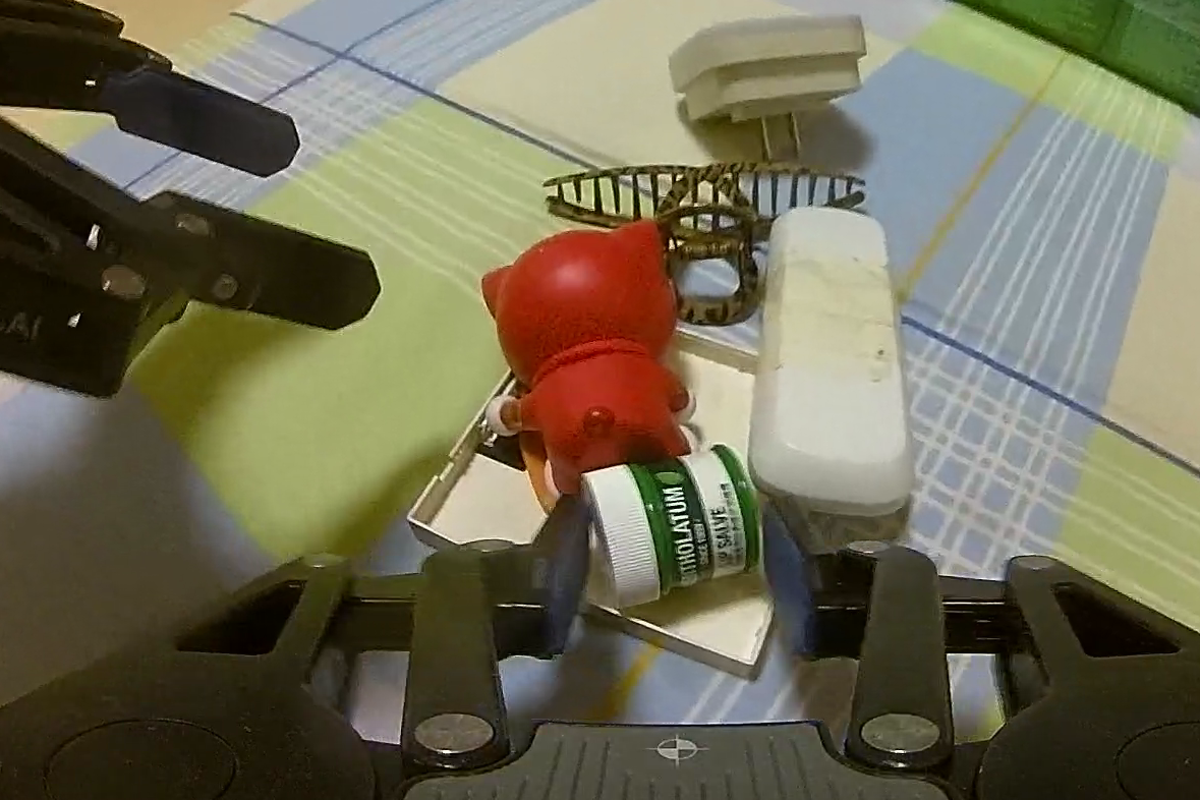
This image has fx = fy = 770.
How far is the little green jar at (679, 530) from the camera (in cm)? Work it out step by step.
True span ~ 2.6 cm
Endpoints: (660, 461), (695, 584)
Span in pixels = sqrt((695 - 660)**2 + (584 - 461)**2) = 128 px
Distance from the camera = focal length * true span / span in pixels = 770 * 2.6 / 128 = 15.6 cm
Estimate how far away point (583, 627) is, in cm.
16.5
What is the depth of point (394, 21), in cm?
36.1
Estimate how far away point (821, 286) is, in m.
0.212
